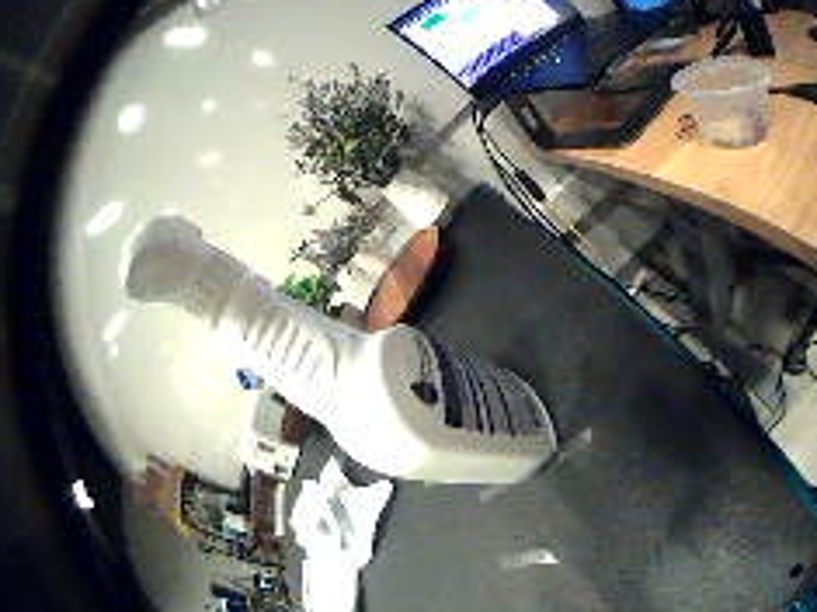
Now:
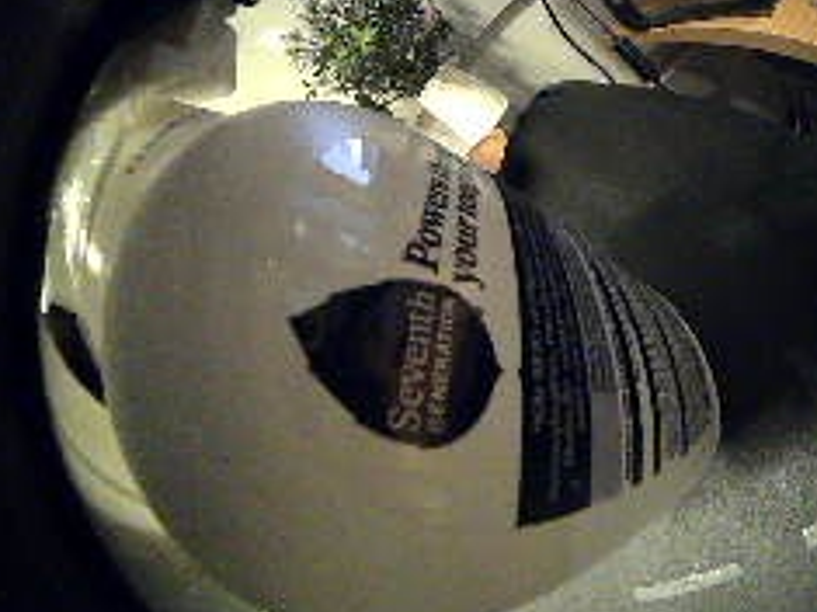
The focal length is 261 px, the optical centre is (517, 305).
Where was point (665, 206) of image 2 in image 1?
[509, 301]
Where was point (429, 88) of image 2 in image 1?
[391, 185]
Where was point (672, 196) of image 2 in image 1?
[513, 296]
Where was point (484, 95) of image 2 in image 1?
[430, 197]
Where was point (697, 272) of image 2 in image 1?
[512, 337]
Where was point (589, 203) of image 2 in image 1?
[478, 294]
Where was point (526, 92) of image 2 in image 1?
[465, 184]
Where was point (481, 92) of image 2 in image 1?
[427, 193]
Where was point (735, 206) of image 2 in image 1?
[536, 304]
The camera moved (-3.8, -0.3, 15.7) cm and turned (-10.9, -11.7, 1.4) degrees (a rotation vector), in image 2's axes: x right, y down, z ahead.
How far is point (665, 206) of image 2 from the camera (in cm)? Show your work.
In image 1: (509, 301)
Lens distortion: too large to triangulate
Depth ≈ 14.0 cm
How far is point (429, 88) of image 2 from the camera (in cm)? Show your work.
In image 1: (391, 185)
Lens distortion: too large to triangulate
Depth ≈ 30.5 cm
